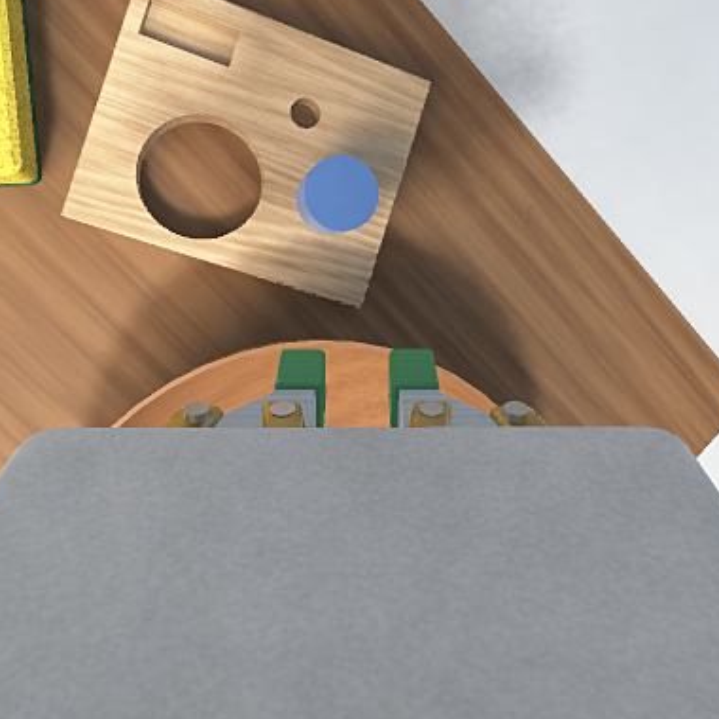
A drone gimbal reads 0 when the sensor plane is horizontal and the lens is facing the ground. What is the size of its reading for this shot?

13°

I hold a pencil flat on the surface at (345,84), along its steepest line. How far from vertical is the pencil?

90°

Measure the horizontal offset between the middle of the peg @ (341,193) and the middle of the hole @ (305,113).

3.0 centimeters

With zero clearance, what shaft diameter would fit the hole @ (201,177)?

4.0 centimeters

